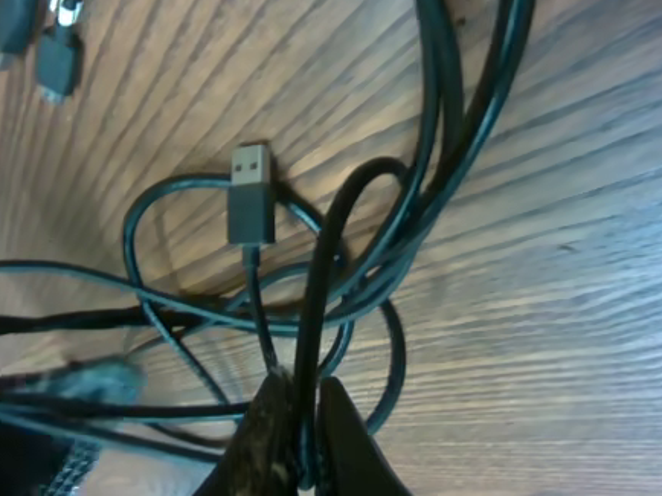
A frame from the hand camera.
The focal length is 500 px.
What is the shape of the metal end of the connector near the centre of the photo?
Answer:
Rectangular
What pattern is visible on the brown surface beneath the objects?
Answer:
The surface displays a wood grain pattern of dark streaks.
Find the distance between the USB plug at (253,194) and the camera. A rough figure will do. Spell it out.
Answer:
fifteen centimetres
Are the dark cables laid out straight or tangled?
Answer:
Tangled and looped
